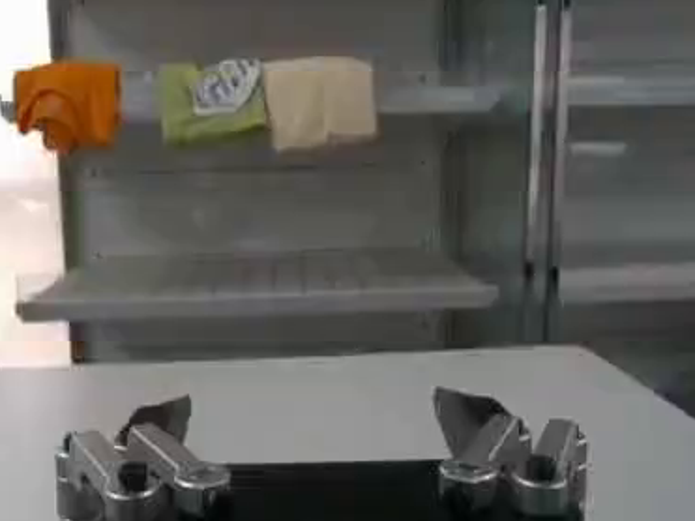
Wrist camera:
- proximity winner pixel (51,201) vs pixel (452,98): pixel (452,98)
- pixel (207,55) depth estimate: 144cm
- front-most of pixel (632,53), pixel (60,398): pixel (60,398)
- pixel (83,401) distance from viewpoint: 52cm
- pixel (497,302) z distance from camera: 121cm
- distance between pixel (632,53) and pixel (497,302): 76cm
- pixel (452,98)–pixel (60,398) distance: 86cm
